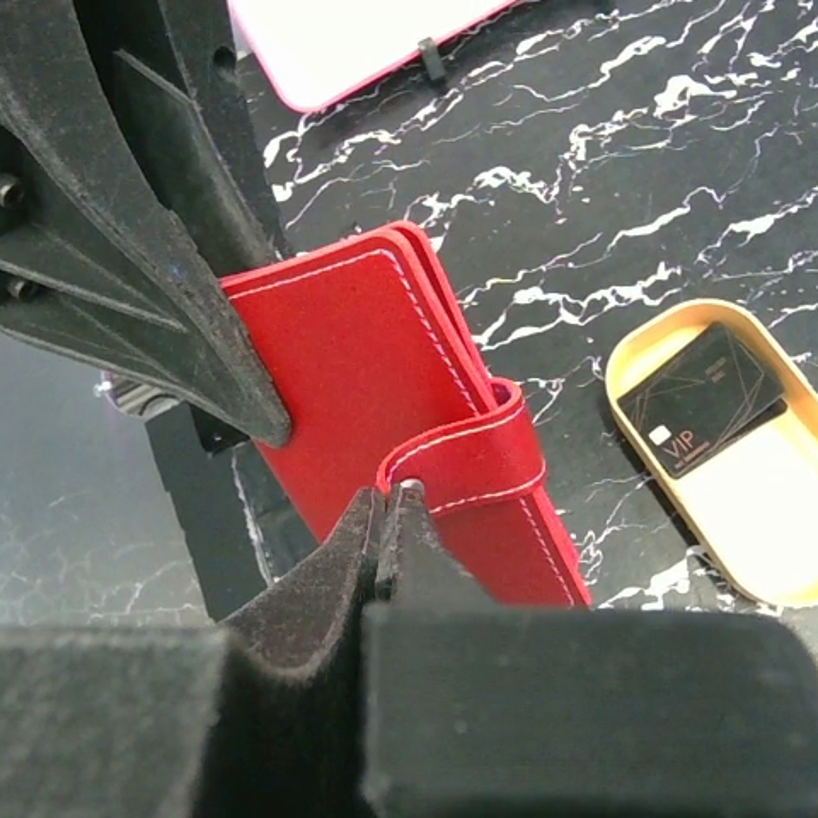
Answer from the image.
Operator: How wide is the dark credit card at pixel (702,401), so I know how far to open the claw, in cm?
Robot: Around 8 cm, I'd say.
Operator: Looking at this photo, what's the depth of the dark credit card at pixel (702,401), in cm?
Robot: Around 46 cm.
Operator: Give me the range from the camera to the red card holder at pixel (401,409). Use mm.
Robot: Its depth is about 162 mm.
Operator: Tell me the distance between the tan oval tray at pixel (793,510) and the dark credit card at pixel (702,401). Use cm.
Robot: Just about 8 cm.
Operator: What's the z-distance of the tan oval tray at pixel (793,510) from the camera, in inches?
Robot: It's 18 in away.
